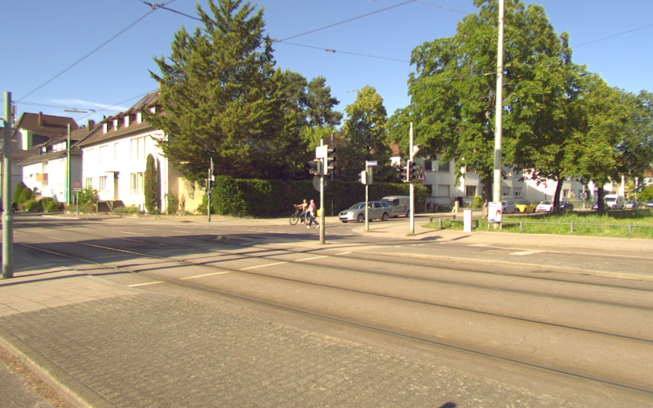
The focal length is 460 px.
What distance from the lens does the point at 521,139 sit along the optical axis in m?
22.8

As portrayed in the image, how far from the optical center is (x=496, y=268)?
922 cm

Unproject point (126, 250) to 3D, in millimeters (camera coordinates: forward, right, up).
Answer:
(13454, -5759, -1311)

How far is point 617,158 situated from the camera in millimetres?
24093

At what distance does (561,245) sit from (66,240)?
17688mm

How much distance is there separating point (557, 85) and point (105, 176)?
142ft

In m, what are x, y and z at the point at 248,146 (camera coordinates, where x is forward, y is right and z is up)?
(35.16, -5.98, 4.32)

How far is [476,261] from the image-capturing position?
32.7ft

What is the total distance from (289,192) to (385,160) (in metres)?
13.6

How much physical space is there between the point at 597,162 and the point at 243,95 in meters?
23.6

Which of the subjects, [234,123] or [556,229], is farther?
[234,123]

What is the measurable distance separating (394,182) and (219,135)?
777 inches

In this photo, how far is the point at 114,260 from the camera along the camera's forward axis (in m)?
11.4

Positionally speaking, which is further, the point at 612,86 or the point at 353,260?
the point at 612,86

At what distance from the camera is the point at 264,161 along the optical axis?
3486 cm

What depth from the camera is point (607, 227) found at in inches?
778

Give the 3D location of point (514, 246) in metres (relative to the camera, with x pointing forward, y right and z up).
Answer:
(15.74, 6.53, -1.42)

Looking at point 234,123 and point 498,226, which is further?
point 234,123

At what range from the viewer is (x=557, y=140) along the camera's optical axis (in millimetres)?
24074

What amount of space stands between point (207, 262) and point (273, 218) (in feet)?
81.1

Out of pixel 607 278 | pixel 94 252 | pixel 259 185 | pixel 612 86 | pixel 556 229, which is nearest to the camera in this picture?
pixel 607 278

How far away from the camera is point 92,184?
169 ft

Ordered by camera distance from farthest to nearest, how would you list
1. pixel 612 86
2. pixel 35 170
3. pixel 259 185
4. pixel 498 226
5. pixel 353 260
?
pixel 35 170
pixel 259 185
pixel 612 86
pixel 498 226
pixel 353 260
